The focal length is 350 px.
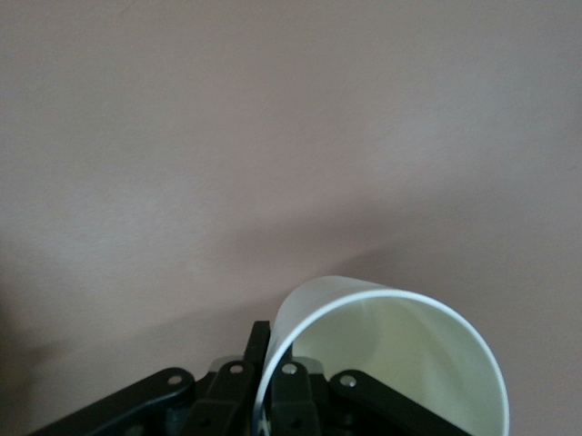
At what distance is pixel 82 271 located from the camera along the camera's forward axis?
0.26 meters

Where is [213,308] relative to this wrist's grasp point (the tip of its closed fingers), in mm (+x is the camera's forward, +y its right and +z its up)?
(109, -52, -5)

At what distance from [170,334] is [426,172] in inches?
9.64

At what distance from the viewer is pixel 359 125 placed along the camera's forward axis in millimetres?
291

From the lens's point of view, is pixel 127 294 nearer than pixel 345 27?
Yes

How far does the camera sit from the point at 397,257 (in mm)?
292

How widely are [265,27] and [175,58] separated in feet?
0.25

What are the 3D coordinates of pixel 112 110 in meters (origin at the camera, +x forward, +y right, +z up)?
(0.267, -0.139, 0.085)

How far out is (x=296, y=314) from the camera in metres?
0.14

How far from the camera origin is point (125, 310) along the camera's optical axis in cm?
26.5

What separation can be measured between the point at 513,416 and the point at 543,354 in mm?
59

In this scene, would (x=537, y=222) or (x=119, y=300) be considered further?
(x=537, y=222)

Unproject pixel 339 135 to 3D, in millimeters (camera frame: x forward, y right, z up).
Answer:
(289, 38, 71)

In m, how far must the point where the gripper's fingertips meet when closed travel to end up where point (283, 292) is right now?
0.12

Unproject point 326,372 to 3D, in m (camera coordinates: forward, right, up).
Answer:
(0.209, 0.020, -0.090)

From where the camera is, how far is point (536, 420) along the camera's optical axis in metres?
0.30

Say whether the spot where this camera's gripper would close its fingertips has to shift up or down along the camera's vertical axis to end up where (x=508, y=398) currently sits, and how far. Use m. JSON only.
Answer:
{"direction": "down", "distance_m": 0.093}

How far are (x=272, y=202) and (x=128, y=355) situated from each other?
0.524 feet

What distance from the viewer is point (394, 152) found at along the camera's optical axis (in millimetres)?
295

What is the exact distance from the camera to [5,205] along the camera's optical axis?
0.842 ft

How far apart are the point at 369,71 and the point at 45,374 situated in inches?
13.58

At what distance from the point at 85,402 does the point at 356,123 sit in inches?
11.87

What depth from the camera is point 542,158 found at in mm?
312

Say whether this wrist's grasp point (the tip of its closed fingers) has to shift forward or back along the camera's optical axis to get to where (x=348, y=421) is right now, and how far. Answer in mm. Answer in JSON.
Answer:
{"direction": "back", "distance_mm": 58}
